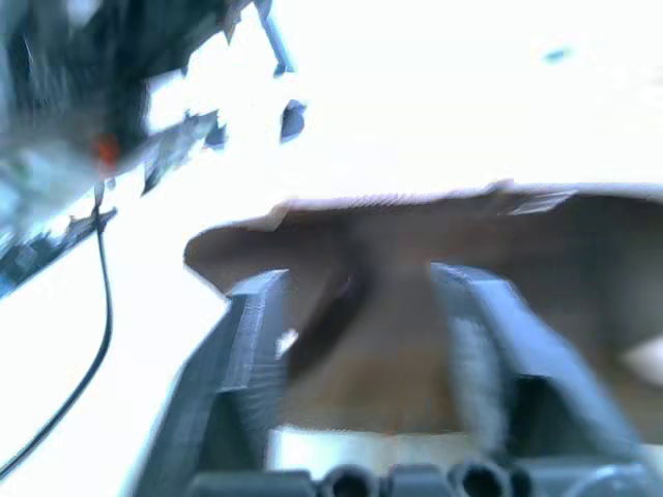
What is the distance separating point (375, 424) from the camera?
0.410 feet

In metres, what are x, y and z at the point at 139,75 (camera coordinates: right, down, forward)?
(-0.057, -0.054, 0.123)

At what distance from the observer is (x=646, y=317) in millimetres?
93

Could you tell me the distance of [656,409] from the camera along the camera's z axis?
0.292 ft

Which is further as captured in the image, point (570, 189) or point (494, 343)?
point (570, 189)

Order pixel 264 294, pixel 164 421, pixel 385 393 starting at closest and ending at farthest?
1. pixel 164 421
2. pixel 264 294
3. pixel 385 393

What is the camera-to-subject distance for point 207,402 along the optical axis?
53 mm

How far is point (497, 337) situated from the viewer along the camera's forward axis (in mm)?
63

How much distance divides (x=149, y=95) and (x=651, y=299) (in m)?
0.15

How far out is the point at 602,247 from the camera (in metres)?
0.09

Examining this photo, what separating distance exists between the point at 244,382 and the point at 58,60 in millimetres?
120

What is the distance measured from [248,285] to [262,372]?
0.02 m

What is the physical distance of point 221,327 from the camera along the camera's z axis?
6.9cm

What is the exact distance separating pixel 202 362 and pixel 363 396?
70 millimetres

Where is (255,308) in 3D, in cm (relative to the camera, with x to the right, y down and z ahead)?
(-1.2, 1.0, 7.1)

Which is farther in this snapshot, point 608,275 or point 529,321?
point 608,275

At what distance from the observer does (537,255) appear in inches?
3.90

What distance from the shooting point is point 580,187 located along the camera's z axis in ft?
0.32

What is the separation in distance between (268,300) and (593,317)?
0.08 meters

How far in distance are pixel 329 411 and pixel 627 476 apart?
0.316 feet

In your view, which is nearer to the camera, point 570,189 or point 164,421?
point 164,421

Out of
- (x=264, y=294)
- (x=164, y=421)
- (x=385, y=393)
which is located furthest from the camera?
(x=385, y=393)

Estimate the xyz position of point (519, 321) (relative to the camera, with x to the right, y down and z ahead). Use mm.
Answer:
(30, 11, 63)
